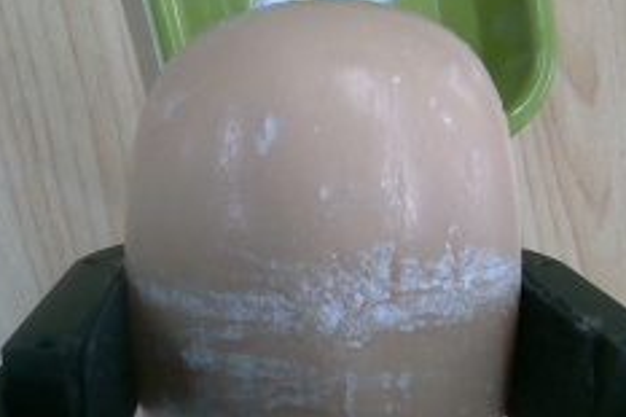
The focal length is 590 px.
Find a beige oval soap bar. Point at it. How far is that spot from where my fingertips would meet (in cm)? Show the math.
Where the fingertips would meet: pixel (327, 302), depth ≈ 11.2 cm
Beige oval soap bar: pixel (323, 232), depth ≈ 6.4 cm
Ahead = object depth − fingertip depth = 6.4 − 11.2 = -4.8 cm
Right of the fingertips ≈ -0.4 cm
Down from the fingertips ≈ -1.0 cm
Total distance = √(ahead² + right² + down²) = √((-4.8)² + (-0.4)² + (-1.0)²) = 4.9 cm
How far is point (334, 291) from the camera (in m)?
0.065
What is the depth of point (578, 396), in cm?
7.1
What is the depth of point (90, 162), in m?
0.163
